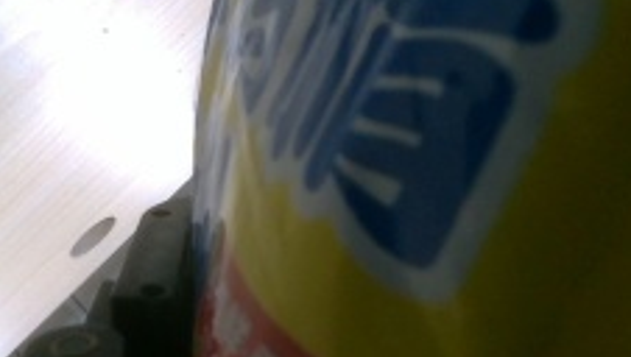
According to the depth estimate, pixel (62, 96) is 265 millimeters from the camera.
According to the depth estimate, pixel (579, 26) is 47 millimeters from the camera.
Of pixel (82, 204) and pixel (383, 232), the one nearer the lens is pixel (383, 232).
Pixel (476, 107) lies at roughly 50 millimeters from the camera.
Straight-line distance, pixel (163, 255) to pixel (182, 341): 18 millimeters.
